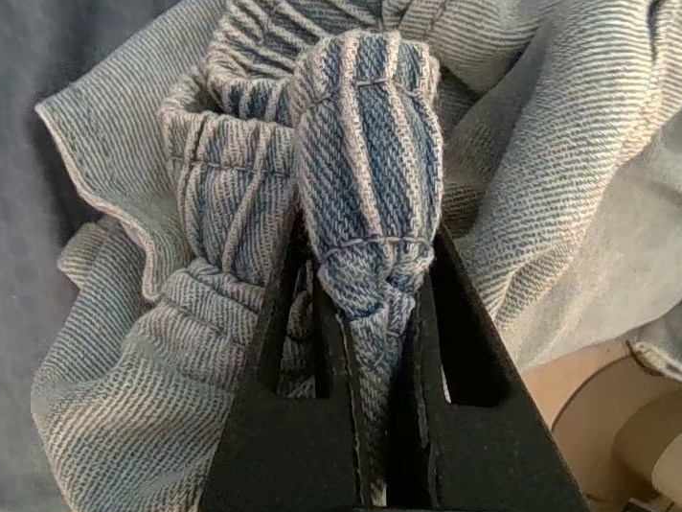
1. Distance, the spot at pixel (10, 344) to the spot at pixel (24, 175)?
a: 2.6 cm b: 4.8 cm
b
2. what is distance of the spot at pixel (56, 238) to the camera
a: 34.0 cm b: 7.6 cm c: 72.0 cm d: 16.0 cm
d
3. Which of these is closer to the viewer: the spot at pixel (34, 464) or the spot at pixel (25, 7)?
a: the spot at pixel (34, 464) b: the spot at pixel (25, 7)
b
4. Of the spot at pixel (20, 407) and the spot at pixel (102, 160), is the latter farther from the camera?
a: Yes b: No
b
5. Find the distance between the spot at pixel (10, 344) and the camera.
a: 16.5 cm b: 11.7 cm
a
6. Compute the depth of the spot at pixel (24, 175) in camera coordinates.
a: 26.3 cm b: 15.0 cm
b
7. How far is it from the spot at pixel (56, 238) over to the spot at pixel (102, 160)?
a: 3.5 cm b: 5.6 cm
a
